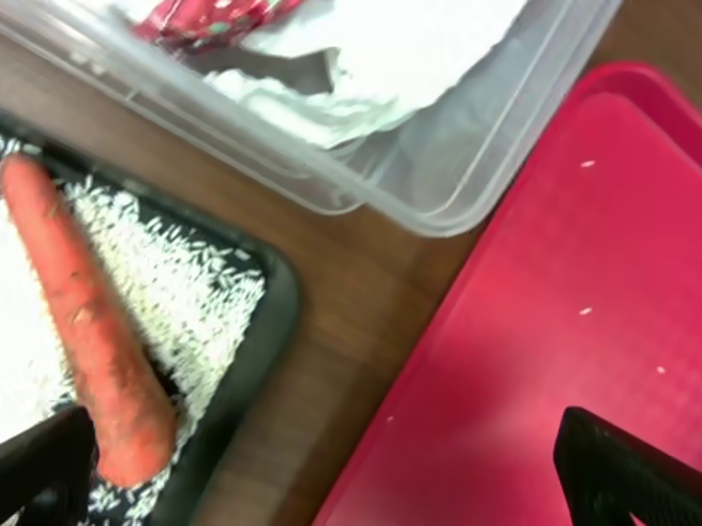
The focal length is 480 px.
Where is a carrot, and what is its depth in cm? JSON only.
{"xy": [119, 389], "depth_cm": 19.2}
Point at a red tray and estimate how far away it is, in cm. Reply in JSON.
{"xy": [616, 313], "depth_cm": 29.9}
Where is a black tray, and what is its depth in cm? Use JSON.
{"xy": [272, 326], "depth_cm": 23.9}
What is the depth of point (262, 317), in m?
0.237
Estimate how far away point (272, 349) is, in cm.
24.1
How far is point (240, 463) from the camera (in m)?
0.250
